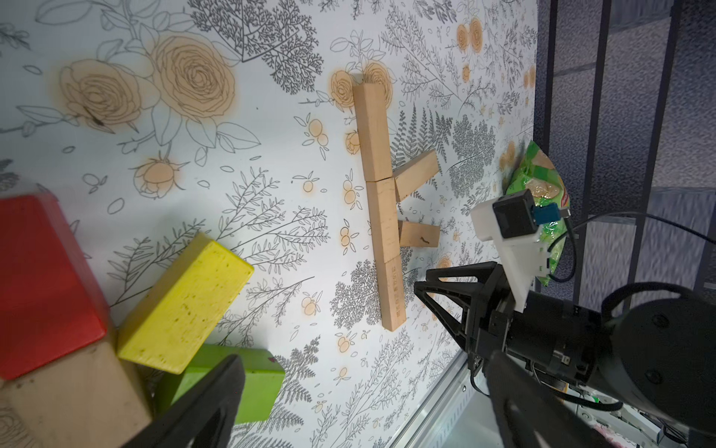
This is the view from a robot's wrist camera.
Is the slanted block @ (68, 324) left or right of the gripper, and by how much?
11.4cm to the left

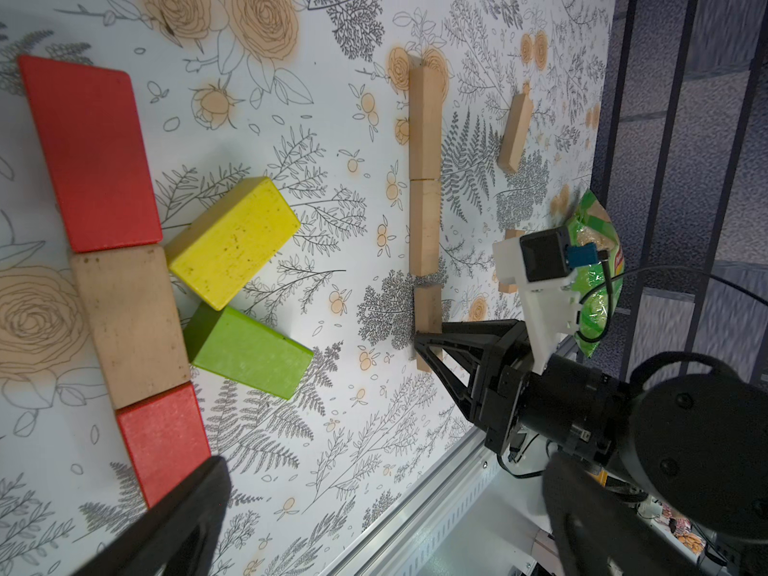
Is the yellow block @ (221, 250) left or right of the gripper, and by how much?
7.3cm to the left

